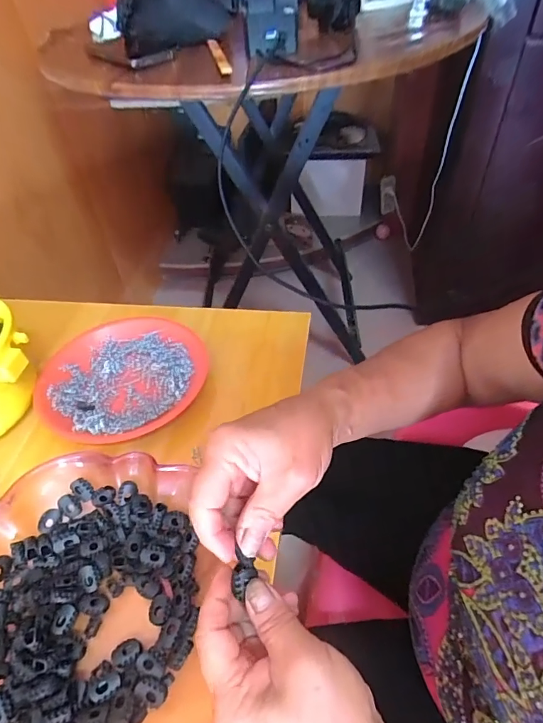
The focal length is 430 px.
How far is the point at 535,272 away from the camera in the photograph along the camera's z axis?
40.47 inches

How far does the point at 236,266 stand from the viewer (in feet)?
4.912

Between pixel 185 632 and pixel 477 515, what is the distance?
0.229 metres

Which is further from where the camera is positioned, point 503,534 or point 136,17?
point 136,17

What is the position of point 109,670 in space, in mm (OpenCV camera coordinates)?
(-121, 230, 296)

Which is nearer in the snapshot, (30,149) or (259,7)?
(259,7)

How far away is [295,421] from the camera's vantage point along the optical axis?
9.98 inches

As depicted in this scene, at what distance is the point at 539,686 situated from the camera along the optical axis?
197 millimetres

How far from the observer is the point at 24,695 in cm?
27.5

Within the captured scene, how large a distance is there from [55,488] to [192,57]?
0.637 m

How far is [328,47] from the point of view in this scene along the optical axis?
2.036ft

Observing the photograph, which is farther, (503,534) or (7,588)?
(7,588)

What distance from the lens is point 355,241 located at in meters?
1.486

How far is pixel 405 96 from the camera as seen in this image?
4.435 ft

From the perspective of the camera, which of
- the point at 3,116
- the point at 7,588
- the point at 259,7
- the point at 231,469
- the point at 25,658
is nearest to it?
the point at 231,469

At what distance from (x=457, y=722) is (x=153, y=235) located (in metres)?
1.659

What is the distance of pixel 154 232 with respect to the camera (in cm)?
165.3

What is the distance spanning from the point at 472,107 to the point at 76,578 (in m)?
0.992

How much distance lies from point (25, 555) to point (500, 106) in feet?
3.355

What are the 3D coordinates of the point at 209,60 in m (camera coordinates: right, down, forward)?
(-0.094, -0.449, 0.695)

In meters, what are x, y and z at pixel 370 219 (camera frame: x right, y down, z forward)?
(0.334, -0.471, 1.500)

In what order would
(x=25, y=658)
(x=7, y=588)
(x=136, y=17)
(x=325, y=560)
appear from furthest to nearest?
(x=136, y=17), (x=325, y=560), (x=7, y=588), (x=25, y=658)

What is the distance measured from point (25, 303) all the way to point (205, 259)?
2.987 feet
